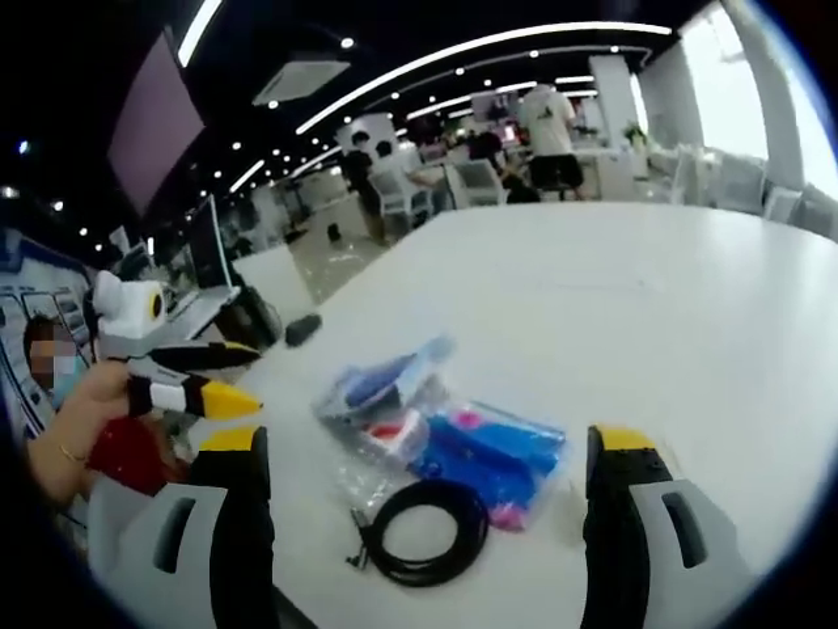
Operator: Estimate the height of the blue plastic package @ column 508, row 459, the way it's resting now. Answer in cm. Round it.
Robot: 4
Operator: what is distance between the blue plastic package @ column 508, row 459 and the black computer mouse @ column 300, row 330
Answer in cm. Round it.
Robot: 48
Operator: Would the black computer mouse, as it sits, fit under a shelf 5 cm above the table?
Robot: yes
